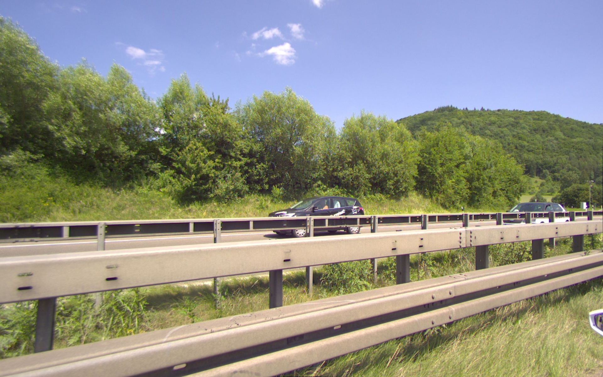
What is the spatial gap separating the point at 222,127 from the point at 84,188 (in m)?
10.6

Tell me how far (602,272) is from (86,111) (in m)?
24.9

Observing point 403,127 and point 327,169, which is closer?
point 327,169

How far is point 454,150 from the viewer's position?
134 feet

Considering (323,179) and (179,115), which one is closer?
(179,115)

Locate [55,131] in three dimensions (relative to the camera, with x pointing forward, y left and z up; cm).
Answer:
(1905, 1528, 348)

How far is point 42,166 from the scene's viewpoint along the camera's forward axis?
20.8 meters

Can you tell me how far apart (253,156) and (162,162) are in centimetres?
765

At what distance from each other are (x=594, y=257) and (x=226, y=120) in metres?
23.7

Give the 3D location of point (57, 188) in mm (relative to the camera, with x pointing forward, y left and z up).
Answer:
(19418, 15476, 168)

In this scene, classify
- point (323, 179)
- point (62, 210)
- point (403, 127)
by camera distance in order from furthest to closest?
1. point (403, 127)
2. point (323, 179)
3. point (62, 210)

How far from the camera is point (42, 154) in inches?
860

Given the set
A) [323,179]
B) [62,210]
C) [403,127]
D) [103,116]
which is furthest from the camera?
[403,127]

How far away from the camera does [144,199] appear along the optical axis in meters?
21.8

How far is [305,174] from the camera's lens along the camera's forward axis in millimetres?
30813

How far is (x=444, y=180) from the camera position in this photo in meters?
38.0

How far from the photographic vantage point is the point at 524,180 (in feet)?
157

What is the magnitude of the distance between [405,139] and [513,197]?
93.8 feet

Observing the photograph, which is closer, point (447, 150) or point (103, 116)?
point (103, 116)

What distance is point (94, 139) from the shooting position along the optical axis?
21.8 metres

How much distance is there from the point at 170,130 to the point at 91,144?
6399 mm

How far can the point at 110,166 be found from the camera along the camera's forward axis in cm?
2230

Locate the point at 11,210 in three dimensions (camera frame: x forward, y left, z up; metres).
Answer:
(16.21, 15.30, -1.00)
